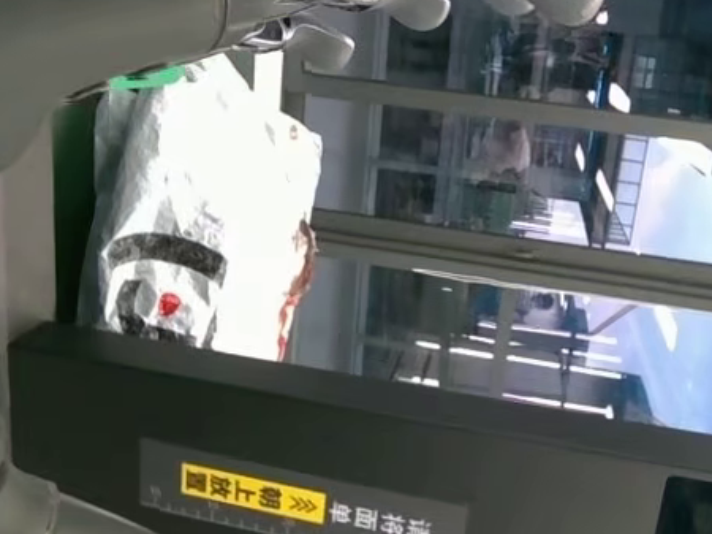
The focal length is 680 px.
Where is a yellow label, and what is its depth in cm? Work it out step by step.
Pixel: (209, 484)
Endpoints: (181, 478), (325, 509)
Size in pixels = √((325 − 181)² + (509 − 478)²) = 147 px
Real size ≈ 9.3 cm
Distance from the camera = focal length × real size / size in pixels = 680 × 9.3 / 147 = 43.0 cm
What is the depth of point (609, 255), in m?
2.32
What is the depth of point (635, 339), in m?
2.38
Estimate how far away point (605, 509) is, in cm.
37.5
